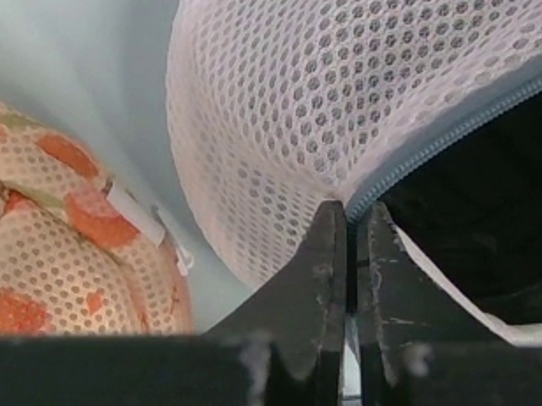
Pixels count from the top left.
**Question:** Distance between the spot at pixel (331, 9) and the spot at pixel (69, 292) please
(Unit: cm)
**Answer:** 11.0 cm

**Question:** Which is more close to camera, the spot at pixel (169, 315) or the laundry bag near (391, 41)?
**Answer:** The laundry bag near (391, 41)

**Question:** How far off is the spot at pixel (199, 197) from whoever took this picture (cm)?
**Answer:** 21.9 cm

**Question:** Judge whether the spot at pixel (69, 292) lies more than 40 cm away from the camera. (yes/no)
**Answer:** No

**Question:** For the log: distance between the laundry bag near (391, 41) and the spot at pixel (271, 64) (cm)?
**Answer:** 3.3 cm

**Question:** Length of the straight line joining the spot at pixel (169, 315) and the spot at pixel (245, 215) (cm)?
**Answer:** 5.6 cm

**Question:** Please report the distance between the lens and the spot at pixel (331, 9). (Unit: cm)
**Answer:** 16.5 cm

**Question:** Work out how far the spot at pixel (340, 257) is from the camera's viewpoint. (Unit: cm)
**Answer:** 11.1 cm

